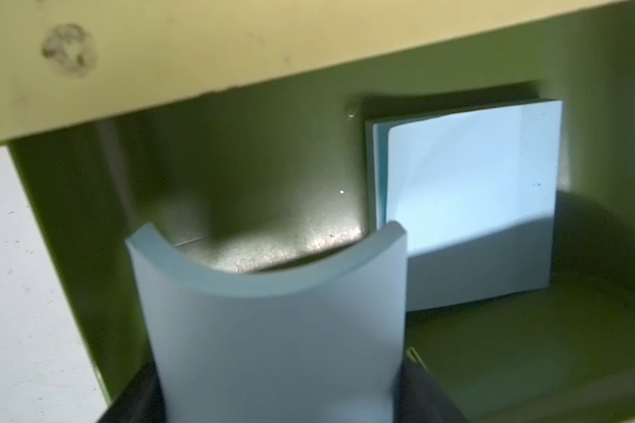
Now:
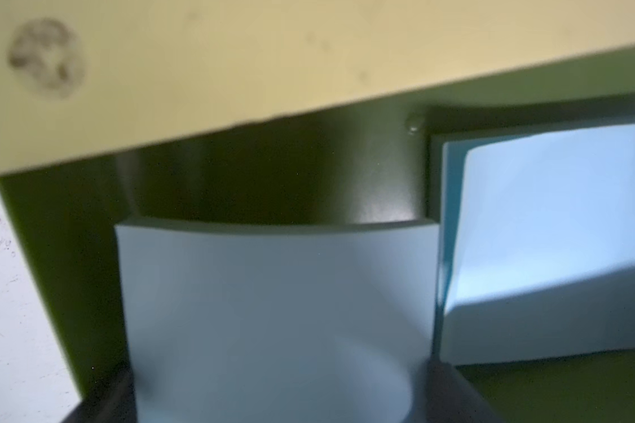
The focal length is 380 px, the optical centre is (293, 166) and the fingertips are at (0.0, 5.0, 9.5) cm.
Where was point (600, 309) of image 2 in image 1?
[507, 258]
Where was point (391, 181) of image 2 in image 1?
[335, 160]
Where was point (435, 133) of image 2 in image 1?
[368, 119]
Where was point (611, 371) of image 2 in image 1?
[518, 307]
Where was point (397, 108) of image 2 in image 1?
[336, 99]
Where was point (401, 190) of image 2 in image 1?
[344, 167]
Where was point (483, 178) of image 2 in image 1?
[406, 152]
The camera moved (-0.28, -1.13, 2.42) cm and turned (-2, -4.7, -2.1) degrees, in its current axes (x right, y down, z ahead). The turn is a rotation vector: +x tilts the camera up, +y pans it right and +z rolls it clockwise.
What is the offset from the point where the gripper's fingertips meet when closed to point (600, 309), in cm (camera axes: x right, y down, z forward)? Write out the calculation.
Same point in image 1: (507, 258)
Lens distortion: small
Corrected for the turn = (507, 258) rotated by (2, 4.7, 2.1) degrees = (545, 257)
Shift in x = 545 - 600 = -55 px
Pixels from centre = 545 - 293 = 252 px
Depth = (focal length * move right - pixels from centre * move ahead) / shift = (380 * (-0.28) - 252 * 2.42) / (-55) = (-106.4 - 609.84) / (-55) = -716.24 / (-55) = 13.0 cm
Right of the camera ~ 10.6 cm
Down from the camera ~ 4.6 cm
From the fingertips = (right, down, depth) - fingertips = (10.6, 4.6, 13.0) - (0.0, 5.0, 9.5) = (10.6, -0.4, 3.5) cm
If I closed now, would that point be between the fingertips? no
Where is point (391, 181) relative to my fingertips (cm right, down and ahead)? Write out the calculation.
Same point in image 1: (335, 160)
Lens distortion: small
Corrected for the turn = (335, 160) rotated by (2, 4.7, 2.1) degrees = (367, 149)
Shift in y = 149 - 181 = -32 px
Pixels from centre = 149 - 166 = -17 px
Depth = (focal length * move down - pixels from centre * move ahead) / shift = (380 * (-1.13) - (-17) * 2.42) / (-32) = (-429.4 - (-41.14)) / (-32) = -388.26 / (-32) = 12.1 cm
Right of the camera = (x - centre x) * depth / focal length = (391 - 293) * 12.1 / 380 = 3.1 cm
Down from the camera = (y - centre y) * depth / focal length = (181 - 166) * 12.1 / 380 = 0.5 cm
From the fingertips = (right, down, depth) - fingertips = (3.1, 0.5, 12.1) - (0.0, 5.0, 9.5) = (3.1, -4.5, 2.6) cm
If I closed now, would that point be between the fingertips? no
